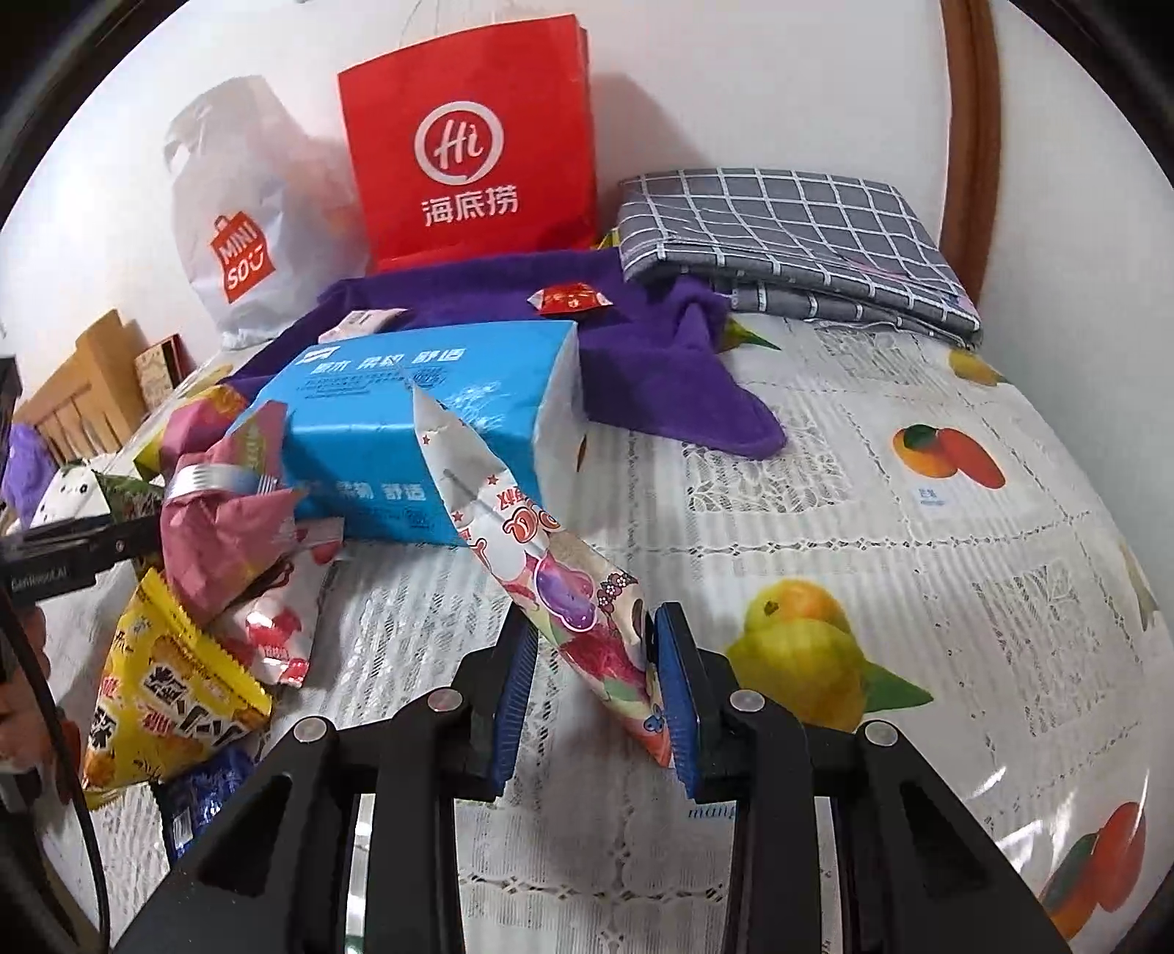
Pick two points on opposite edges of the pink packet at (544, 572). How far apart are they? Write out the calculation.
Actual size ≈ 2.2 cm
Edges: (513, 600), (581, 540)
Size in pixels = √((581 - 513)² + (600 - 540)²) = 91 px
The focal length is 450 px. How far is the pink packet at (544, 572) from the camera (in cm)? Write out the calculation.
Depth = focal length × actual size / size in pixels = 450 × 2.2 / 91 = 10.9 cm
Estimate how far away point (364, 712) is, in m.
0.122
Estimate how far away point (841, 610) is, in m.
0.140
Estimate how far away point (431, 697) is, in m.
0.076
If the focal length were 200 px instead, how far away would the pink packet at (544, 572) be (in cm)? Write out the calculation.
Depth = focal length × actual size / size in pixels = 200 × 2.2 / 91 = 4.8 cm
